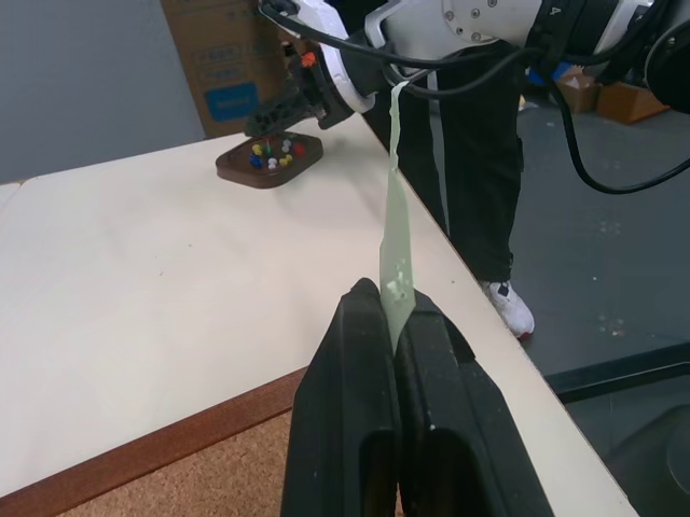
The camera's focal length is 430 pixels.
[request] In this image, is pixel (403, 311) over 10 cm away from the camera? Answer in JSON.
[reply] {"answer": false}
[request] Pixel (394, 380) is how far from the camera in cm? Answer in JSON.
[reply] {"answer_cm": 6.5}
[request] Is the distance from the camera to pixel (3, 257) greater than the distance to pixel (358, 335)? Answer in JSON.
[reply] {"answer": true}
